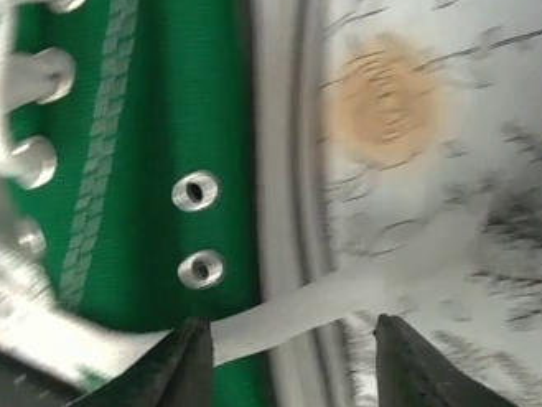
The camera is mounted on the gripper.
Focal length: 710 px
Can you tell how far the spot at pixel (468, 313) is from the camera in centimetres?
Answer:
Approximately 15.7 cm
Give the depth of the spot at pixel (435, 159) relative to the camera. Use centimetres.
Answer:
Approximately 15.4 cm
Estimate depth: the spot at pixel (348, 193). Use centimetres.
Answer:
Approximately 17.4 cm
